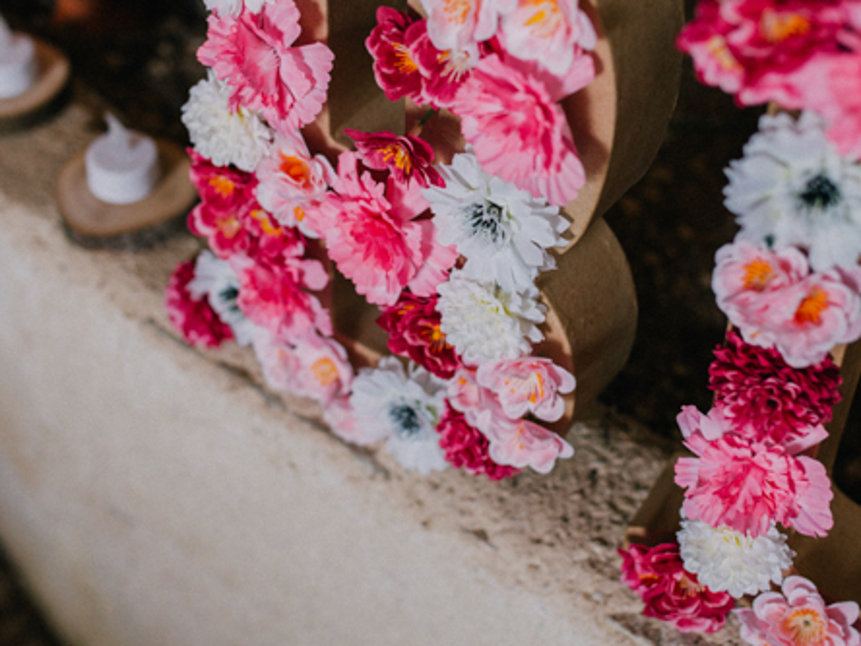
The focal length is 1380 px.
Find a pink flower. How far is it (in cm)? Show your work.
Pixel: (749, 482)
Opposite edges: (683, 439), (832, 520)
Span in pixels = √((832 − 683)² + (520 − 439)²) = 170 px
Actual span ≈ 5.8 cm
Distance = focal length × actual span ÷ span in pixels = 1380 × 5.8 ÷ 170 = 47.1 cm
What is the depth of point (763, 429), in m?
0.457
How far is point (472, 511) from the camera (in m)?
0.580
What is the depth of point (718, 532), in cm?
48.4
